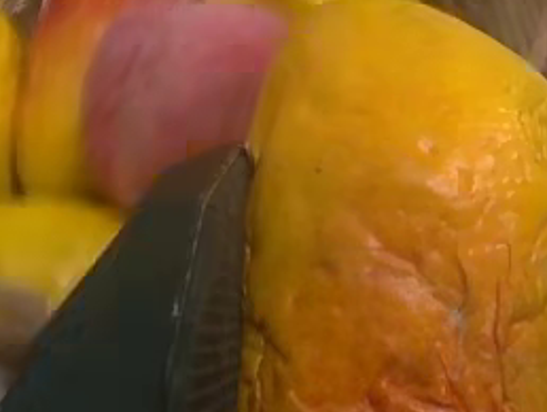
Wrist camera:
(1) Distance of the point at (304, 353) from camera < 10 cm?
Solution: Yep.
(2) i need the depth for the reddish-orange fruit at (102, 9)
(Unit: centimeters)
Solution: 23.7 cm.
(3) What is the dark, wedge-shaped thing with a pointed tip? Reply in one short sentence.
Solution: It looks like one of your gripper's fingers.
(4) What's the 3D distance the point at (461, 266) to the point at (503, 294)? (Unit: centimeters)
Solution: 0.5 cm.
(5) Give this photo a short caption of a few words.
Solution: Gripper finger beside wrinkled yellow-orange fruit
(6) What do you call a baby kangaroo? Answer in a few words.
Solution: A joey
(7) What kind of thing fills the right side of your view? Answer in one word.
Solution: Fruit
(8) Work out how far the point at (461, 266) is from the camera's viewpoint. (Unit: centimeters)
Solution: 7.9 cm.
